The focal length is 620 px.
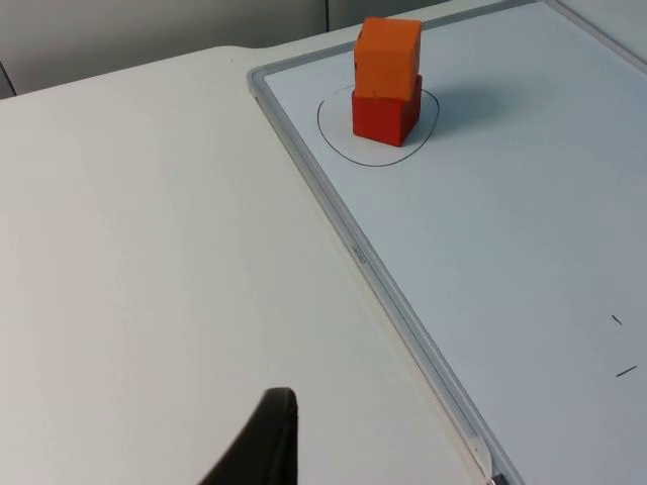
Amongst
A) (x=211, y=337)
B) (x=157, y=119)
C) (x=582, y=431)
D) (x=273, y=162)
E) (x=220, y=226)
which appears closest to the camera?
(x=582, y=431)

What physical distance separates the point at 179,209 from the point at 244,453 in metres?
0.495

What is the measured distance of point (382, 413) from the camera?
0.420 m

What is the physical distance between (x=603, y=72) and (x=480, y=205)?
0.248 m

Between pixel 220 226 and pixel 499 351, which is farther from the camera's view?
pixel 220 226

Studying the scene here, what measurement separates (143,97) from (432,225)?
361mm

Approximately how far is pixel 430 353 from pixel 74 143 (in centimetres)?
42.1

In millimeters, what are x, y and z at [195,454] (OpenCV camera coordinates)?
(-86, 131, 409)

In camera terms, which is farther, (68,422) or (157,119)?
(157,119)

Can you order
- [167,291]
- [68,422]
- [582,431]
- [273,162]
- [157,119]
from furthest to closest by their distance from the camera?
1. [157,119]
2. [273,162]
3. [167,291]
4. [68,422]
5. [582,431]

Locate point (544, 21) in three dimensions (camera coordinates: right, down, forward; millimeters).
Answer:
(254, -272, 732)

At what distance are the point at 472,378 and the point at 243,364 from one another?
0.163m

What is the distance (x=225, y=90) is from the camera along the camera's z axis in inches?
26.88

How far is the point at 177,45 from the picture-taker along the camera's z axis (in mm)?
781

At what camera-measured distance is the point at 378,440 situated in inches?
16.08

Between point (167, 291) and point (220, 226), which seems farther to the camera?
point (220, 226)

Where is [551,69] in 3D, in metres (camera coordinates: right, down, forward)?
(0.239, -0.197, 0.666)

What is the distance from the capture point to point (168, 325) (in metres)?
0.477

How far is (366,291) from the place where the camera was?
48.9cm

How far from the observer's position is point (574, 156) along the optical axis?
57.2 cm

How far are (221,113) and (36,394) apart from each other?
33.9cm

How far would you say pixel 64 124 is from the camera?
0.655 metres

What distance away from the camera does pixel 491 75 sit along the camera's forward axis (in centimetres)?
66.4
